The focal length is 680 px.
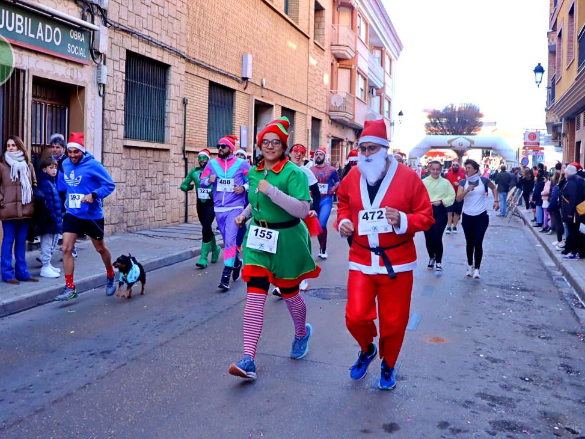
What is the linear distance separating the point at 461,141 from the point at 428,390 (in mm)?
37867

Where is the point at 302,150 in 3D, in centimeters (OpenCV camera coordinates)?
(14, -98, 954)

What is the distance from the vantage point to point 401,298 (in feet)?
15.3

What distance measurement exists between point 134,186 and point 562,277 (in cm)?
854

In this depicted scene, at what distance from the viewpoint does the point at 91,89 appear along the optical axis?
12645 millimetres

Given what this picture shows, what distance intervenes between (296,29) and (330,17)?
5.90 metres

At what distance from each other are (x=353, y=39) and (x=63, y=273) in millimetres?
25787

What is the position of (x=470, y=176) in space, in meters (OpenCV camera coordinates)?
(2.60, -0.63, 9.88)

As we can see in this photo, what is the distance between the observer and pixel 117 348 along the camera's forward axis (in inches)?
230

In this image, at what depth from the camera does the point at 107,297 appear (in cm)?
821

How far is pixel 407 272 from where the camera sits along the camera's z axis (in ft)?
15.4

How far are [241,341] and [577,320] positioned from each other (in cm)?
400

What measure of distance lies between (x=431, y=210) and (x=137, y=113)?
1116 cm

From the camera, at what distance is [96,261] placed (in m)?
10.3

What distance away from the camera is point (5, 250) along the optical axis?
8.45 metres

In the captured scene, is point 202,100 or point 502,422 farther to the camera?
point 202,100

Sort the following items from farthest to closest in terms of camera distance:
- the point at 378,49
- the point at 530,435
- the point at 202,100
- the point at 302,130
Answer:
1. the point at 378,49
2. the point at 302,130
3. the point at 202,100
4. the point at 530,435

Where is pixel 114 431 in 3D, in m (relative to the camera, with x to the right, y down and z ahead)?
(-1.05, 1.25, 3.96)

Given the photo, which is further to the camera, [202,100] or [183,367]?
[202,100]

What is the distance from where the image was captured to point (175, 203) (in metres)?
16.2

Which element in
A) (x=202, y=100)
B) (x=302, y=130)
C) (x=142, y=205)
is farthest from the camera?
(x=302, y=130)

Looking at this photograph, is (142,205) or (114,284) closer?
(114,284)

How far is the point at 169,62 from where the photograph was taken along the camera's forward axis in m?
15.5
